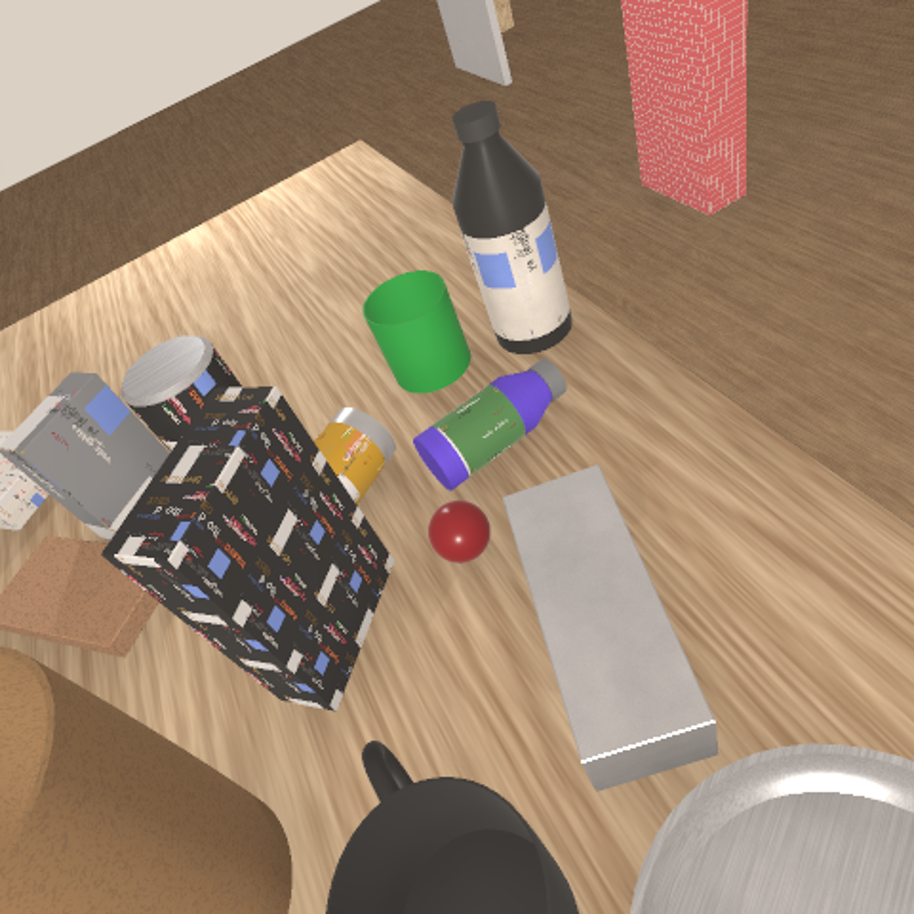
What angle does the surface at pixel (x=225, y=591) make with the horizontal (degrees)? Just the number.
90
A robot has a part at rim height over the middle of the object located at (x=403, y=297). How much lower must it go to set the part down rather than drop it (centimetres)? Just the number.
7
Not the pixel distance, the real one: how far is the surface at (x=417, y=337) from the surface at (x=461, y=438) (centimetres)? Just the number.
11
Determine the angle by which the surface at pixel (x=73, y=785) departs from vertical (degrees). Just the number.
0
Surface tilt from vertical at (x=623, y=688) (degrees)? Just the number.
90
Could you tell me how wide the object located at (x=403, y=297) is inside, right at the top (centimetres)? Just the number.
7
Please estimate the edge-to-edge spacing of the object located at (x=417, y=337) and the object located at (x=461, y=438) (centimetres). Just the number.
6
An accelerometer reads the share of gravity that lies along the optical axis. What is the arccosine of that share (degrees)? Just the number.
45
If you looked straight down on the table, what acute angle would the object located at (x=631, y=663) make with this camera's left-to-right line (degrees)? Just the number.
80
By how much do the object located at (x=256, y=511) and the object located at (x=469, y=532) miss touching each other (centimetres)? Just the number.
3
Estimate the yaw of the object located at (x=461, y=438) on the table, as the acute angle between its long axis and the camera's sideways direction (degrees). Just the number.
34
